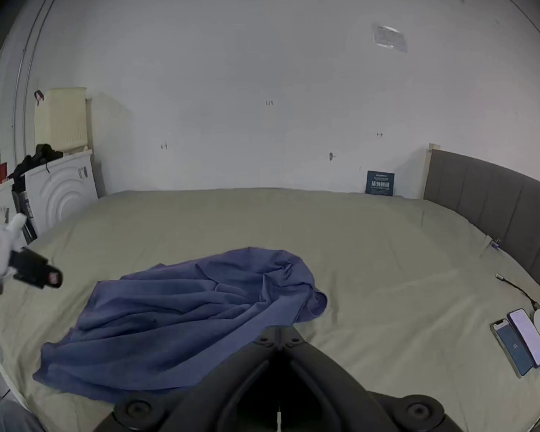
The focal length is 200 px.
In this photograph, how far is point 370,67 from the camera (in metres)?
0.837

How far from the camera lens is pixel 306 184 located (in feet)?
3.686

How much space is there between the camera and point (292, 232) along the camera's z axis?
564 millimetres

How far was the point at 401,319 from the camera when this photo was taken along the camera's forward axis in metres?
0.264

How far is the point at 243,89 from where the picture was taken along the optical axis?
3.172 feet

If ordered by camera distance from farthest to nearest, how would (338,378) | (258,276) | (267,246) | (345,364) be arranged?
(267,246) → (258,276) → (345,364) → (338,378)

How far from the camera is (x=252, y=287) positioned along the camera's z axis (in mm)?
311

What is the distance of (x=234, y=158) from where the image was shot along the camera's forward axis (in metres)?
1.110

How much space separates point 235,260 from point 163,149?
3.631 ft

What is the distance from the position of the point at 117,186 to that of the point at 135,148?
34.4 cm

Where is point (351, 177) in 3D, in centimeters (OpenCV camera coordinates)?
(45.8, -22.3, 108.2)

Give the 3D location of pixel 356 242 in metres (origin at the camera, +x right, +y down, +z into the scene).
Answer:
(0.229, 0.068, 0.506)

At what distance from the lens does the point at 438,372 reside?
0.526 ft

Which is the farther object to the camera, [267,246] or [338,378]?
[267,246]

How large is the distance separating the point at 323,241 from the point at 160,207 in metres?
0.705

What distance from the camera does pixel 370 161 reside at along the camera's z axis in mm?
1034

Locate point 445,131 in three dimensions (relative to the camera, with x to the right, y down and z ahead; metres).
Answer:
(1.056, -0.561, 0.880)

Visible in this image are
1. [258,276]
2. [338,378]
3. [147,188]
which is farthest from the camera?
[147,188]

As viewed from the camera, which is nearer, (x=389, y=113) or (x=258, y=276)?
(x=258, y=276)

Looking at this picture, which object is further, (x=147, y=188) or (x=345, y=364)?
(x=147, y=188)

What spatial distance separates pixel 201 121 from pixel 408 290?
3.923 ft

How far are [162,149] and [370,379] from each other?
1.381m

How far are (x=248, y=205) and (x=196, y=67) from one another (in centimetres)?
88.8
